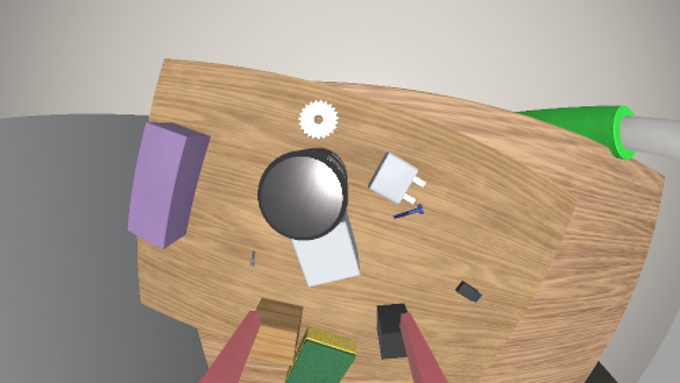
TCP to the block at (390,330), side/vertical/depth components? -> Right: 6.3 cm / down: 9.9 cm / forward: 10.7 cm.
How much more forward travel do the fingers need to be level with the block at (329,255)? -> Approx. 9.6 cm.
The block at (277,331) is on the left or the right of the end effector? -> Left.
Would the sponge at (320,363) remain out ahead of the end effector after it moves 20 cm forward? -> No.
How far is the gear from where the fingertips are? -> Approx. 20.7 cm.
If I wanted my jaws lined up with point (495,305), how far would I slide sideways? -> Right: 23.7 cm.
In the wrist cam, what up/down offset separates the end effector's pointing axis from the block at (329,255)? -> Up: 0.3 cm.
